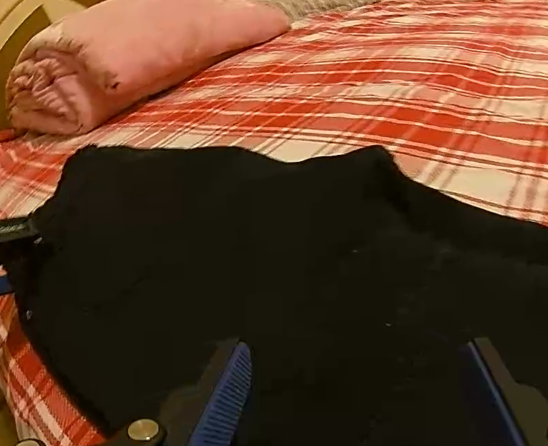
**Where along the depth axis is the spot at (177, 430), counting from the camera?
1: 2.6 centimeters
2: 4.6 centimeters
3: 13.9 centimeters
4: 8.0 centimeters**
4

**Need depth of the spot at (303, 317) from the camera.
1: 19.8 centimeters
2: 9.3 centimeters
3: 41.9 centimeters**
1

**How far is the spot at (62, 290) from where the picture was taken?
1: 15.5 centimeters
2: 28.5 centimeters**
2

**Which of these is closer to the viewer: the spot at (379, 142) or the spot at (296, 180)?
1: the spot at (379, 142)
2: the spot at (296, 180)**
2

